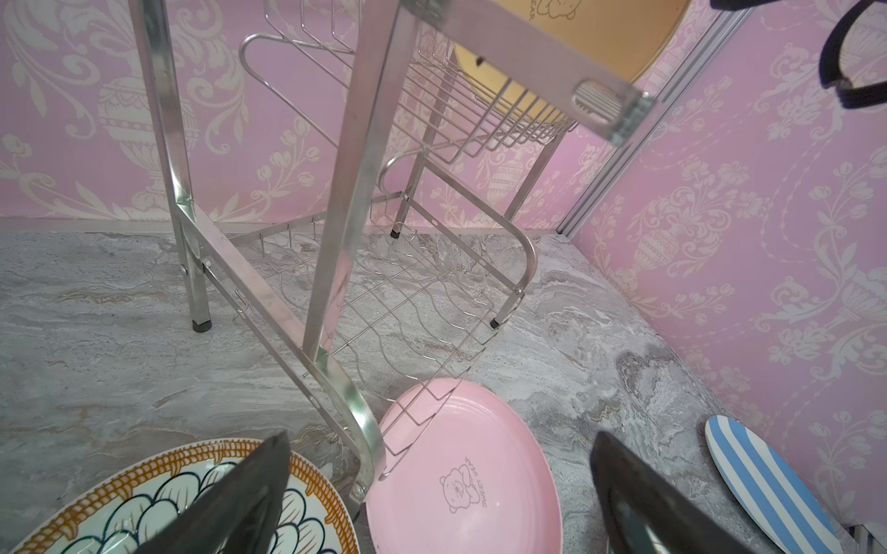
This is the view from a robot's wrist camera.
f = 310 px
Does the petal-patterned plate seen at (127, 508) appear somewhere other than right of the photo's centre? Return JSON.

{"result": "yes"}

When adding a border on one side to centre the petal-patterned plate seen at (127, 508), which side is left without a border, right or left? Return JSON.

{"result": "right"}

